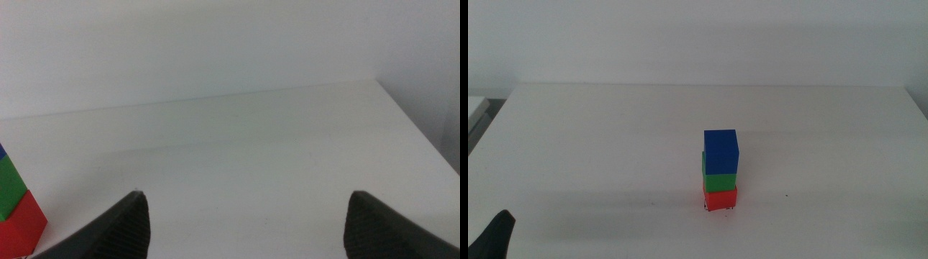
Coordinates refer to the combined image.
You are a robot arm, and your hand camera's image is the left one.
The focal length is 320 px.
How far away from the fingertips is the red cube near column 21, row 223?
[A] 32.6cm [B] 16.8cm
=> A
